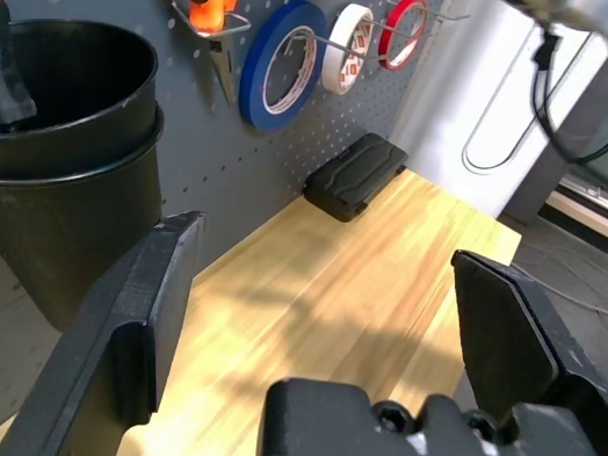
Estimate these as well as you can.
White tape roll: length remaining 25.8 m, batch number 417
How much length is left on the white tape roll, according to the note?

The note says 25.8 m of the white tape is left.

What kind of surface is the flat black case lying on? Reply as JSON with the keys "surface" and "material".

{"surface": "tabletop", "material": "light wood"}

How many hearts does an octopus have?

An octopus has three hearts.

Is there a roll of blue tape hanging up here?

Yes, a roll of blue tape is hanging on the pegboard.

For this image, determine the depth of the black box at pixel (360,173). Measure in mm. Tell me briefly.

Estimated at 676 mm.

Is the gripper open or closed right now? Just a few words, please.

Open, jaws apart

